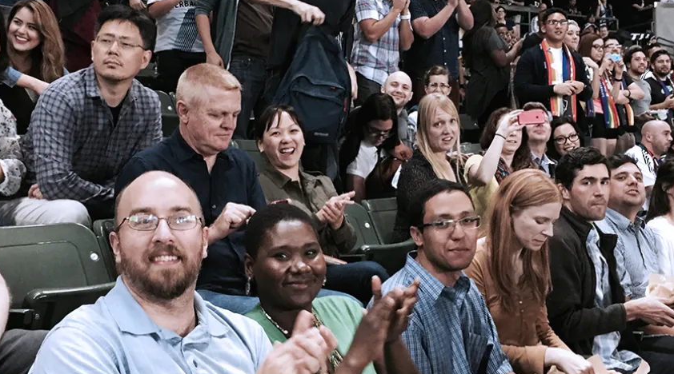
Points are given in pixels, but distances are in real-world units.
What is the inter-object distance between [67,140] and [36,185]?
19cm

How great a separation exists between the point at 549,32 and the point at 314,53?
2.61 meters

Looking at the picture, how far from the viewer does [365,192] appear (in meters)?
4.83

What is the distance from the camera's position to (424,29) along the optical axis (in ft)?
19.1

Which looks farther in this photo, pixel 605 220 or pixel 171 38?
pixel 171 38

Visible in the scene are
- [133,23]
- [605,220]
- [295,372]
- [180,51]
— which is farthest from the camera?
[180,51]

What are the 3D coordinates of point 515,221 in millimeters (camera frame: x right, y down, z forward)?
(609, 119, 3036)

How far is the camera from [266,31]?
4557 mm

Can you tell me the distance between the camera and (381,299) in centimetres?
194

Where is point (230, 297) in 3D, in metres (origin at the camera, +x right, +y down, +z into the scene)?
(-0.32, 0.33, 2.64)

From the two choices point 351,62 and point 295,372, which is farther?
point 351,62

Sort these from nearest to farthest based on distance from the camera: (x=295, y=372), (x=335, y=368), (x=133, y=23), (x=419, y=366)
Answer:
(x=295, y=372)
(x=335, y=368)
(x=419, y=366)
(x=133, y=23)

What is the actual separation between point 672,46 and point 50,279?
15568 millimetres

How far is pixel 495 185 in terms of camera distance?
448cm

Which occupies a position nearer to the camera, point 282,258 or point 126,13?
point 282,258

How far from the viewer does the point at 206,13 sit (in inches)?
178

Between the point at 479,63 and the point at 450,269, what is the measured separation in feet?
13.1

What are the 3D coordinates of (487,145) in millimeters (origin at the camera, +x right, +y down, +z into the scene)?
(848, -231, 5016)

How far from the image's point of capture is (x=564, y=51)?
20.3 feet

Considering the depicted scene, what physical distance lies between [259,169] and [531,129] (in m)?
2.05

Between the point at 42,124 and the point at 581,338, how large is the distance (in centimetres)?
205

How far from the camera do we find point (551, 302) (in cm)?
320

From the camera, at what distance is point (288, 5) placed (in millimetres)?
3978
